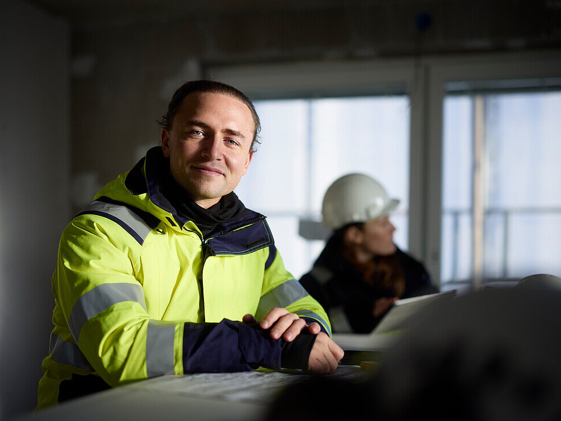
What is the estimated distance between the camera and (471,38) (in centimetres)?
365

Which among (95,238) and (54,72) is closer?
(95,238)

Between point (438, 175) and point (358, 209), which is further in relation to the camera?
point (438, 175)

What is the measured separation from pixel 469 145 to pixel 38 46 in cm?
327

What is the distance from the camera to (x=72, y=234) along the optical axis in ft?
3.54

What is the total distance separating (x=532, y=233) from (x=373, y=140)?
1.29 m

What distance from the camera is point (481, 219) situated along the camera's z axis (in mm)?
3713

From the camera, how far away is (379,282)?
2.62 metres

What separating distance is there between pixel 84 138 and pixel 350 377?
12.5 ft

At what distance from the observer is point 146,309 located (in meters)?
1.15

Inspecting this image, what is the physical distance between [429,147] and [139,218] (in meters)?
3.00

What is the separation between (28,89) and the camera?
12.1ft

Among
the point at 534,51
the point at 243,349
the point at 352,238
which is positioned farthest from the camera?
the point at 534,51

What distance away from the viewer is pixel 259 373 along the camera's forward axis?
953 mm

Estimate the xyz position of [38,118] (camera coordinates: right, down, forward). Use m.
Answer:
(-1.81, -0.69, 3.81)

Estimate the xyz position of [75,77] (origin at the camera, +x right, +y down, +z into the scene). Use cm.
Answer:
(-170, -110, 421)

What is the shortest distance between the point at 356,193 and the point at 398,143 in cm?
105

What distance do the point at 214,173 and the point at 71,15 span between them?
134 inches

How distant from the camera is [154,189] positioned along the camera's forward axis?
1.22m

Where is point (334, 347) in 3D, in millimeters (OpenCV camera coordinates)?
(108, 273, 1025)

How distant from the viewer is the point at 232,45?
12.9 feet

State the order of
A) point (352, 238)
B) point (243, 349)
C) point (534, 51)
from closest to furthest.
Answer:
point (243, 349) → point (352, 238) → point (534, 51)

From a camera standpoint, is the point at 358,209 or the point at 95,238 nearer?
the point at 95,238
